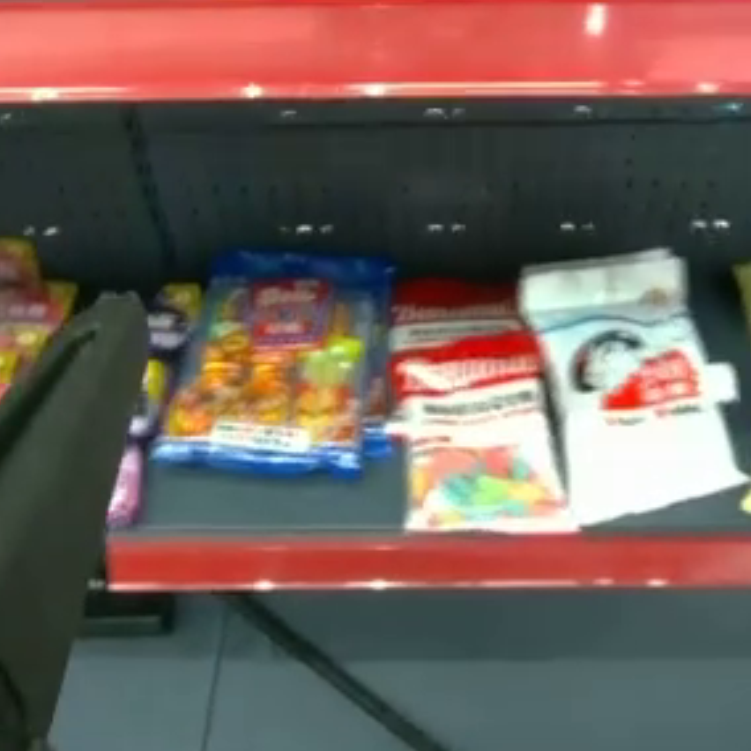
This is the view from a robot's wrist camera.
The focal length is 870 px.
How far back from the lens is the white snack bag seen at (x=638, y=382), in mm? 679
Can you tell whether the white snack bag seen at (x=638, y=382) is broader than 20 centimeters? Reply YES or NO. NO
